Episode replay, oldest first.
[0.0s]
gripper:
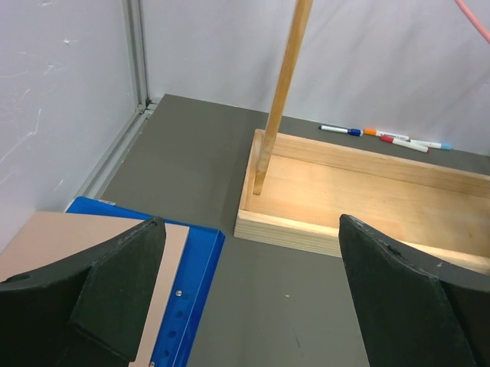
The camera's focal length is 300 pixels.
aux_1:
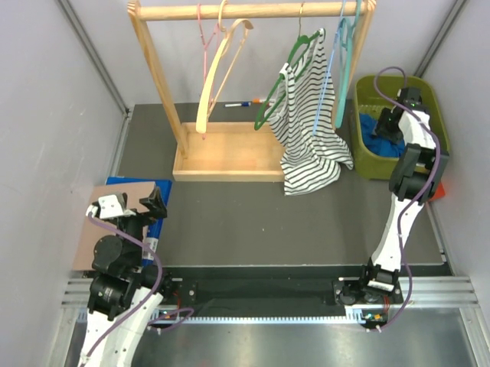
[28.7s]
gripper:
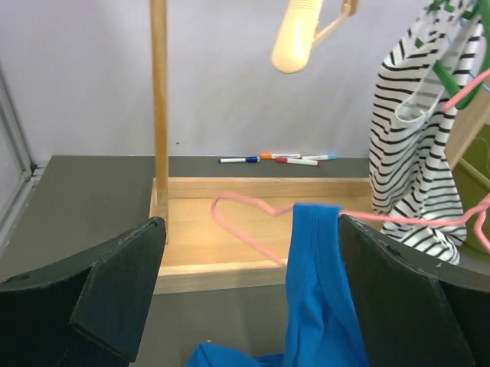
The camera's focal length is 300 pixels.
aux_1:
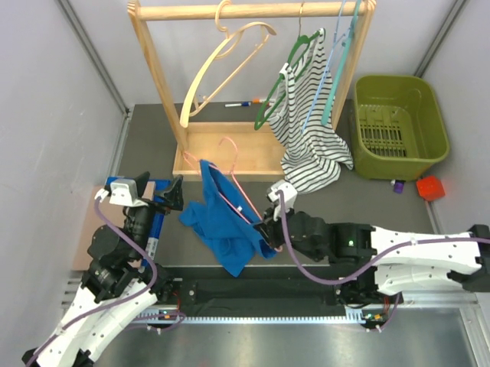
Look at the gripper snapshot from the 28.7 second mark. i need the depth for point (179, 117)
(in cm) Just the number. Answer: 71.3
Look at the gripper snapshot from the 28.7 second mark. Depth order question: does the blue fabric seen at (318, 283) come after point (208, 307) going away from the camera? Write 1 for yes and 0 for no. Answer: 0
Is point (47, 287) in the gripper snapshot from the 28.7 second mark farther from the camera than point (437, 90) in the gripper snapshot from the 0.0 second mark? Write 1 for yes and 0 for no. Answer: 0
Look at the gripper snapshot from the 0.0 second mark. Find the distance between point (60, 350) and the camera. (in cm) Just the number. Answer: 7.2
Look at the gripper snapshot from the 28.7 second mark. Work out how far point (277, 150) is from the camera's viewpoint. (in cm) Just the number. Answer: 83.4
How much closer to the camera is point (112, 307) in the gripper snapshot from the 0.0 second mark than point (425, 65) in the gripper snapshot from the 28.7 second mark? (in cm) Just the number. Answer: 30.8
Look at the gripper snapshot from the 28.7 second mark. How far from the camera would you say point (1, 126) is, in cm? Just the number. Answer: 60.6
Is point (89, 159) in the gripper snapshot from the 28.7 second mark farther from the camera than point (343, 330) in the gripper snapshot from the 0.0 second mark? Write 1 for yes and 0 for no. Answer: 1
